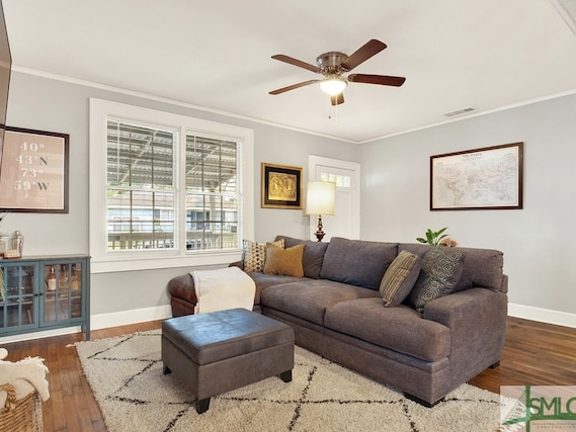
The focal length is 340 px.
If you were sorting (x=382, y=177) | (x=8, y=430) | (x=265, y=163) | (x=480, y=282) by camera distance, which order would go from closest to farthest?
(x=8, y=430)
(x=480, y=282)
(x=265, y=163)
(x=382, y=177)

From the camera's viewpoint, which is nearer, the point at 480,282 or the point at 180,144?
the point at 480,282

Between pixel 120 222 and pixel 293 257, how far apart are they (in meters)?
1.93

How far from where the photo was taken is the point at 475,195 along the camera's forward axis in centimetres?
441

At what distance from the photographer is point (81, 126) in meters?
3.40

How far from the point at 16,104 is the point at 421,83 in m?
3.88

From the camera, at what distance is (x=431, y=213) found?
4.91m

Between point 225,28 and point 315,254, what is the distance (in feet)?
8.04

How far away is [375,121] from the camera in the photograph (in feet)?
15.8

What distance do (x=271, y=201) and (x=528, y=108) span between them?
3.33 metres

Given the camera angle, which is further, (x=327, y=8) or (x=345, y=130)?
(x=345, y=130)

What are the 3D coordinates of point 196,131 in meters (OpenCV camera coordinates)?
(-1.12, -1.05, 4.16)

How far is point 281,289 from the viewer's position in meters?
3.24

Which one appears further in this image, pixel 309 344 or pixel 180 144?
pixel 180 144

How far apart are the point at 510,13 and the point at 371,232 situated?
3.83 m

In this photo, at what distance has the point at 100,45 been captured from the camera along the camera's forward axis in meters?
2.72

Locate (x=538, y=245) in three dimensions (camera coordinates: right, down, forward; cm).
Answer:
(285, 33, 387)

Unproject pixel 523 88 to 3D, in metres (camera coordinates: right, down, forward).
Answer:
(2.50, -1.35, 3.59)

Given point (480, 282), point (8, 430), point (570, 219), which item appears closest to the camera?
point (8, 430)

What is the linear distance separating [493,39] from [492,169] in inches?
81.4

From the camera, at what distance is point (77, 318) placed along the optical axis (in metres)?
3.08

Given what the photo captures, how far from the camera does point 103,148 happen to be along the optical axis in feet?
11.5

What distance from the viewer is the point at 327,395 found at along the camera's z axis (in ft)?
6.94
